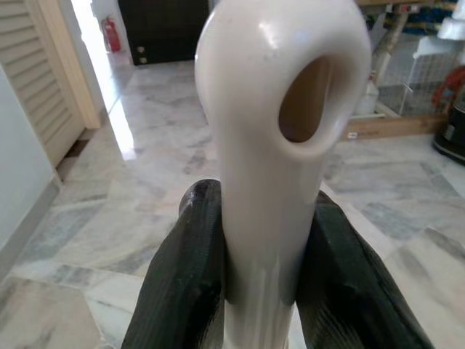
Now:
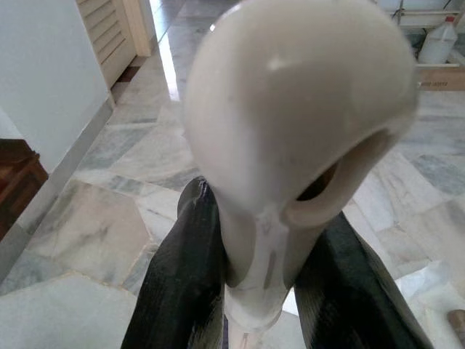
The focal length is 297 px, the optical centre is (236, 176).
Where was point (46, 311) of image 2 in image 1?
out of view
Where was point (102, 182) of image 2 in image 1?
[45, 276]
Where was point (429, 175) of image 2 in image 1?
[379, 223]
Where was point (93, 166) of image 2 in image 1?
[35, 257]
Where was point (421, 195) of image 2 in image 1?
[374, 245]
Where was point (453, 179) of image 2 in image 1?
[400, 224]
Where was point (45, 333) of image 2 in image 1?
out of view
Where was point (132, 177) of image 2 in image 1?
[81, 265]
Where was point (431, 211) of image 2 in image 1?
[387, 261]
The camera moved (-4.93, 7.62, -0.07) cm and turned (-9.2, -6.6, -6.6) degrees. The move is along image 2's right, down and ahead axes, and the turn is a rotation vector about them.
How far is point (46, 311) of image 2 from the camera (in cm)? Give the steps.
Match in image 1: out of view, so can't triangulate
Estimated depth ≈ 82.9 cm
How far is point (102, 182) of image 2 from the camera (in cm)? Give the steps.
Match in image 1: (45, 276)
Lens distortion: small
Without the rotation = (45, 276) rotated by (9.2, 6.6, 6.6) degrees = (89, 202)
Disparity in y = 202 − 182 = 20 px
Pixels from centre = 202 − 176 = 26 px
Depth = (focal length × move down − pixels from centre × move ahead) / disparity = (297 × 7.62 − 26 × (-0.07)) / 20 = (2263.14 − (-1.82)) / 20 = 2264.96 / 20 = 113.2 cm
